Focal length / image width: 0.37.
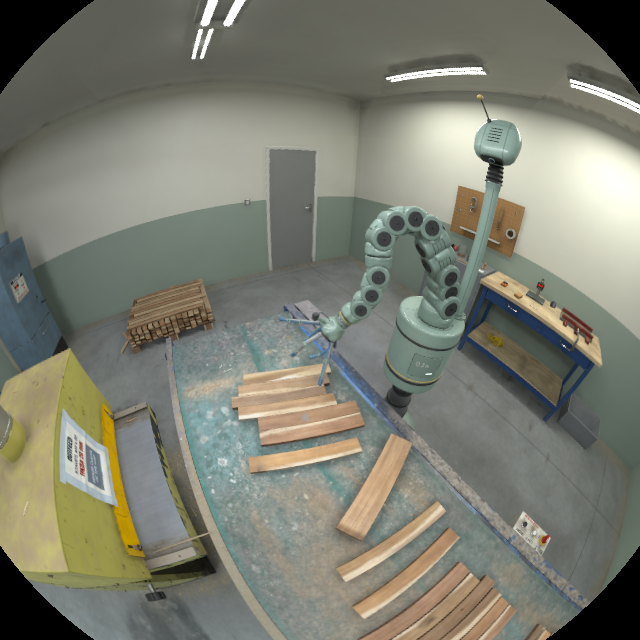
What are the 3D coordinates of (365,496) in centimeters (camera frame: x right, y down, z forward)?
(14.3, 55.4, 58.7)

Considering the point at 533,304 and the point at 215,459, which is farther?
the point at 533,304

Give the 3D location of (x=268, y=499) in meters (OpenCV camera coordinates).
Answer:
(-0.168, 0.584, 0.601)

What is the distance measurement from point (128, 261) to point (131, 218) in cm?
61.5

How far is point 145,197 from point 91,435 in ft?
9.980

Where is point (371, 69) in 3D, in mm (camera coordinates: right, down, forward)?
(602, -2930, 1585)

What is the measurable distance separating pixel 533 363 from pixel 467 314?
102.8 centimetres

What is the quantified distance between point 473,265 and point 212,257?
339.9cm

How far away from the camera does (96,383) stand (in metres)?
1.666

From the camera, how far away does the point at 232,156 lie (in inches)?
100.45

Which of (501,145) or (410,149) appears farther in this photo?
(410,149)

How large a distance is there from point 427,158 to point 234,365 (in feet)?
10.975

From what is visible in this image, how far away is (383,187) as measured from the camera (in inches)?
129.99

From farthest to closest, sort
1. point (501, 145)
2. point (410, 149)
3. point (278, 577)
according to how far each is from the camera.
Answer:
point (410, 149), point (501, 145), point (278, 577)

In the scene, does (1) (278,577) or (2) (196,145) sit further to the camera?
(2) (196,145)

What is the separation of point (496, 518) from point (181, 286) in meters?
3.584

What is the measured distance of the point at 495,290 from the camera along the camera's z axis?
179.5 centimetres

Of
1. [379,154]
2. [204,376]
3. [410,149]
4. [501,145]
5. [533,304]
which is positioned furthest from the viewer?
[379,154]

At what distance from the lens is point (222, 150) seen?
2.428 metres

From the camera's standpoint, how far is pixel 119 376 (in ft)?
5.936

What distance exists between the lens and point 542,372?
1739mm

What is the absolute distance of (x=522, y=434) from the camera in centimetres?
144.1

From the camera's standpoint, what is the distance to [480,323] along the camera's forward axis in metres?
2.475
